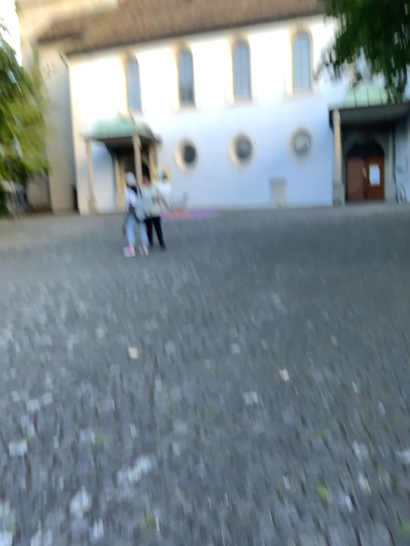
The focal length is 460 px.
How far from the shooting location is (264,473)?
2.11m

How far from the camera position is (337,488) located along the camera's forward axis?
197 cm

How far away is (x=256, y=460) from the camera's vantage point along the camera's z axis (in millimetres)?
2219

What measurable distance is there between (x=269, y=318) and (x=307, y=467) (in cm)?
257

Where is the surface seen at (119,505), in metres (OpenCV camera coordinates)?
(-0.36, 1.03, 1.97)

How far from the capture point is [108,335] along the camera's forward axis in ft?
14.6

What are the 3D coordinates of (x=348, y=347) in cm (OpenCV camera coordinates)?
(115, 65, 366)

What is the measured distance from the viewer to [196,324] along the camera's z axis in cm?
460

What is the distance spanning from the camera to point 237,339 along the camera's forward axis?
4090 millimetres

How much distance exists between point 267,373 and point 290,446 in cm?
98

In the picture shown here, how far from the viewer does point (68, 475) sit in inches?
87.4

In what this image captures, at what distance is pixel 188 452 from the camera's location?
2.34 metres

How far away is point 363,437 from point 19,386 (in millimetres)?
2423

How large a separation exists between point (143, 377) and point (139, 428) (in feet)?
2.49

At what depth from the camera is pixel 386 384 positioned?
2.93 m

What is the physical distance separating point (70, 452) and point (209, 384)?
1070 millimetres

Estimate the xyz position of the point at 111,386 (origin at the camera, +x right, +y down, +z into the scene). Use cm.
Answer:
(-66, 85, 325)
